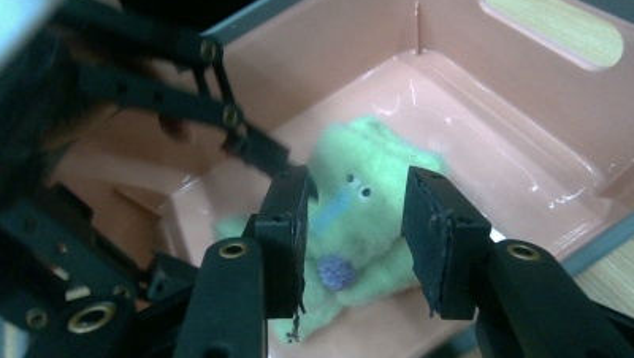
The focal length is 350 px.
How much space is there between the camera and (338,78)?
250mm

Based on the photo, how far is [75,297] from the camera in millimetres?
95

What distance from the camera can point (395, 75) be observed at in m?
0.253

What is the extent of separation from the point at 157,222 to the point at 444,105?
213mm

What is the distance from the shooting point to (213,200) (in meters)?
0.241

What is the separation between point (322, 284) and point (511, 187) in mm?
120

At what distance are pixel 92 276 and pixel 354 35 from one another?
20.5 centimetres

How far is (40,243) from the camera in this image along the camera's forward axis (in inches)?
3.29

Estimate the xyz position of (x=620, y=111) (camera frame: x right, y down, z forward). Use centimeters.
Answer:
(13.9, -3.1, 15.5)

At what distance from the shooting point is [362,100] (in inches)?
9.80

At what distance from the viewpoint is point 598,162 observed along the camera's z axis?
17.8 centimetres

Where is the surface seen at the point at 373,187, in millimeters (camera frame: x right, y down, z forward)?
(26, 4, 159)

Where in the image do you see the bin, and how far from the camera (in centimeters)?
[534, 110], 20.0 centimeters

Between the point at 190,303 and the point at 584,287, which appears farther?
the point at 584,287

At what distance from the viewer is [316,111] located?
0.255 meters

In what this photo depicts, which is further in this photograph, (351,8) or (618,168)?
(351,8)

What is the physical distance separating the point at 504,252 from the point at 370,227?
8.5 centimetres

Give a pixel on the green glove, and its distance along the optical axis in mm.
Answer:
(360, 205), 157 mm

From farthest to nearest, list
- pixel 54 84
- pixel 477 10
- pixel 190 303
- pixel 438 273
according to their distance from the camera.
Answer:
pixel 477 10 → pixel 54 84 → pixel 438 273 → pixel 190 303
